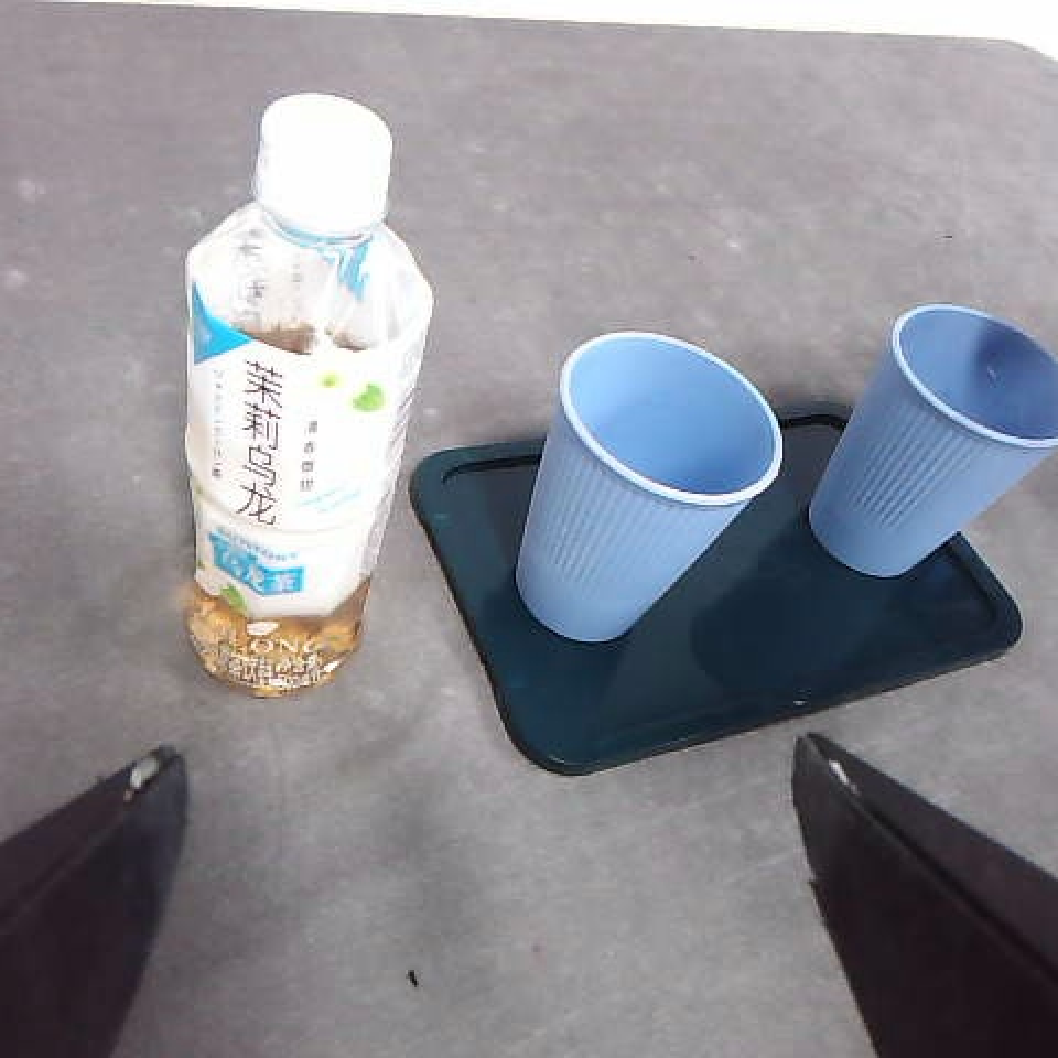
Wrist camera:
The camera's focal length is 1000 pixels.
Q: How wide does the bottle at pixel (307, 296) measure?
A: 2.3 inches.
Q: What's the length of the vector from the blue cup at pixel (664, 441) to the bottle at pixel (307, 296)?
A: 7.7 inches.
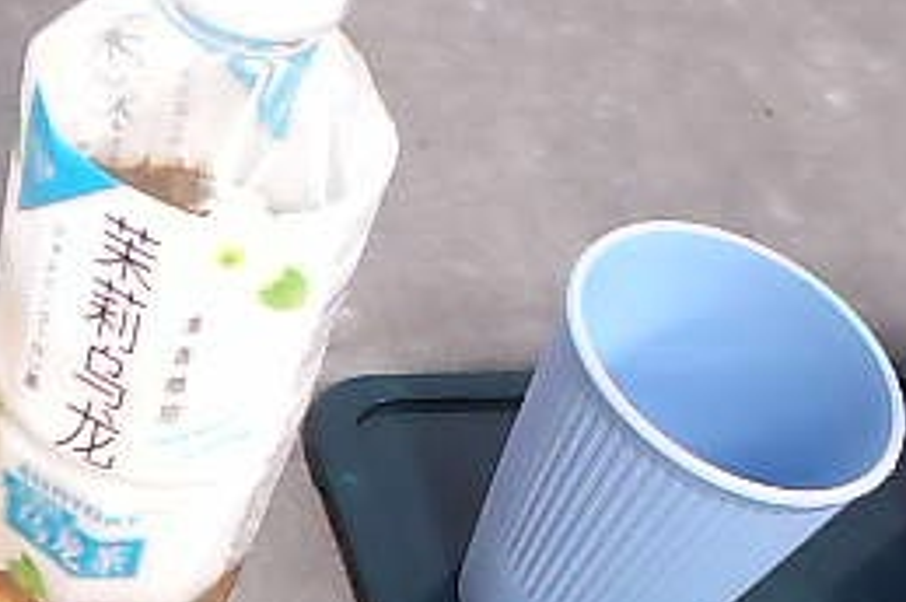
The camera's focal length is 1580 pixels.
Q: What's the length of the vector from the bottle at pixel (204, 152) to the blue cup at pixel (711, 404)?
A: 7.7 inches.
